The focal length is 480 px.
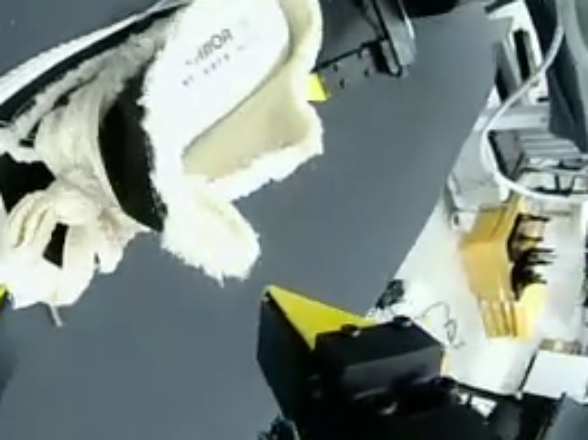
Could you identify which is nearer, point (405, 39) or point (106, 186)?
point (106, 186)

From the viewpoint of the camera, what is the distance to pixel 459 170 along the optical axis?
1.868m

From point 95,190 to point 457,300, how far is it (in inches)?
94.40

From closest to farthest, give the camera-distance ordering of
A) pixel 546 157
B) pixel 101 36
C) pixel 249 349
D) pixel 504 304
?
pixel 101 36, pixel 249 349, pixel 546 157, pixel 504 304

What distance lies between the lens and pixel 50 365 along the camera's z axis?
0.231m

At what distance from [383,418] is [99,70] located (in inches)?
6.48

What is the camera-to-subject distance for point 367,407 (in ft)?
0.254

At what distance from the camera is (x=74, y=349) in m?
0.241

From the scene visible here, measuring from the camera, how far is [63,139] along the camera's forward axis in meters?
0.157

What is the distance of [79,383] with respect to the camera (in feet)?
0.803

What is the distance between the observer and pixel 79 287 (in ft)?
0.631

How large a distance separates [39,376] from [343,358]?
0.704 feet

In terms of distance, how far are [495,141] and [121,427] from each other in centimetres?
171.9

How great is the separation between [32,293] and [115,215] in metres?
0.055

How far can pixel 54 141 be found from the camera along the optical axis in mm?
158

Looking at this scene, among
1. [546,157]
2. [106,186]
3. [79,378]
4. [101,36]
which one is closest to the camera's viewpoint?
[106,186]

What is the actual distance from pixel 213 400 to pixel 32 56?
0.252 metres

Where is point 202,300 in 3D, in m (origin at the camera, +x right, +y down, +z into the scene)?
(-0.056, 0.052, 0.296)

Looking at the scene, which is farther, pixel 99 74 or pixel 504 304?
pixel 504 304

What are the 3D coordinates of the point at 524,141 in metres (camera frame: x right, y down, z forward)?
(0.987, -0.261, 1.805)

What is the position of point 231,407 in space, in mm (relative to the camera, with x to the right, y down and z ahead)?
(-37, 138, 327)

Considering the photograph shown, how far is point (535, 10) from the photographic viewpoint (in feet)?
3.420

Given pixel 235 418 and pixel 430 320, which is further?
pixel 430 320
